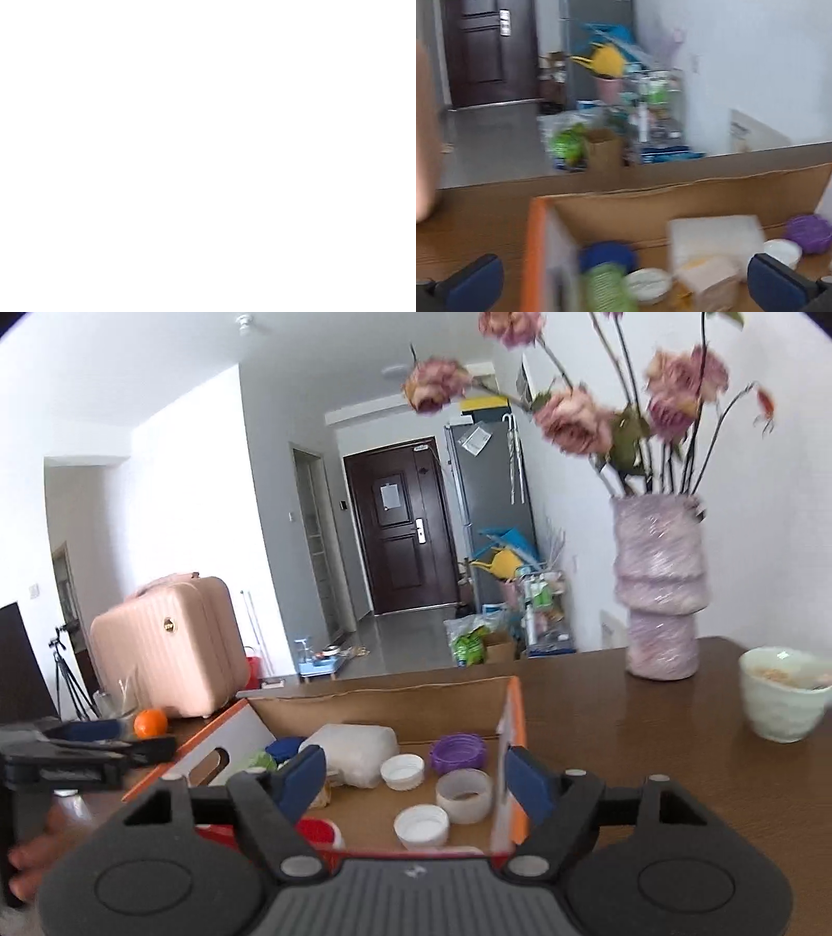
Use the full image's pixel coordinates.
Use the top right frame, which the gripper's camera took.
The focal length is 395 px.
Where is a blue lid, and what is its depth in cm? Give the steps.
Pixel: (608, 257)
Endpoints: (578, 256), (638, 257)
Span in the image = √((638 - 578)² + (257 - 256)²) = 60 px
Real span ≈ 5.7 cm
Distance from the camera = focal length · real span / span in the image = 395 · 5.7 / 60 = 37.5 cm
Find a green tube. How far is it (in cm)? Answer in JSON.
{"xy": [611, 304], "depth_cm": 28.2}
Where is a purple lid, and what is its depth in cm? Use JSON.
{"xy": [811, 233], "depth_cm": 36.1}
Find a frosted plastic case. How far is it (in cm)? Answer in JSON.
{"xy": [714, 233], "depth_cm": 34.1}
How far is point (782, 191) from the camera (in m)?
0.40
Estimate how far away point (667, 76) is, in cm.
206.5
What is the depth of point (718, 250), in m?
0.33
